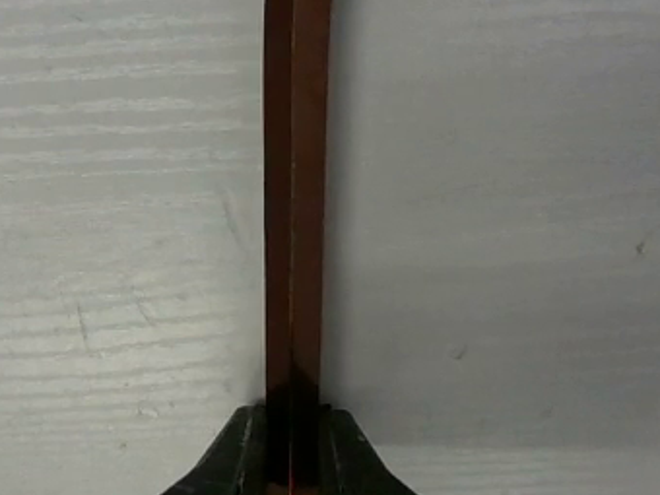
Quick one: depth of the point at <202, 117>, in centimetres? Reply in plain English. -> In this image, the depth of the point at <202, 117> is roughly 12.8 cm.
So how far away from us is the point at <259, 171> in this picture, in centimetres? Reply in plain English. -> Relative to the camera, the point at <259, 171> sits at a depth of 13.1 cm.
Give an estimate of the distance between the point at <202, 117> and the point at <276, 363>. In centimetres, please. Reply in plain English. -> The distance from the point at <202, 117> to the point at <276, 363> is 4.6 cm.
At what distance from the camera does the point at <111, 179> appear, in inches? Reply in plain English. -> The distance from the camera to the point at <111, 179> is 5.2 in.
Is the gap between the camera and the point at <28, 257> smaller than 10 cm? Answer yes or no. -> no
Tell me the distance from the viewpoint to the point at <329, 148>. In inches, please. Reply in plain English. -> The point at <329, 148> appears at a camera distance of 5.1 in.
